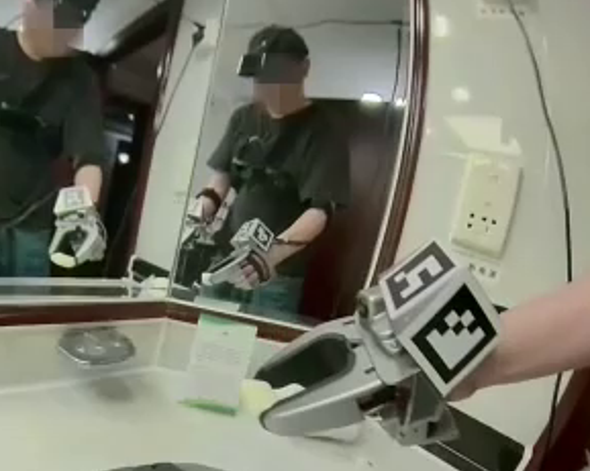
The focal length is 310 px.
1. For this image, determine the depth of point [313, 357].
About 29.4 cm from the camera.
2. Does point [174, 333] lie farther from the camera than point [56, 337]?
yes
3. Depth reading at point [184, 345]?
The depth is 48.3 cm.
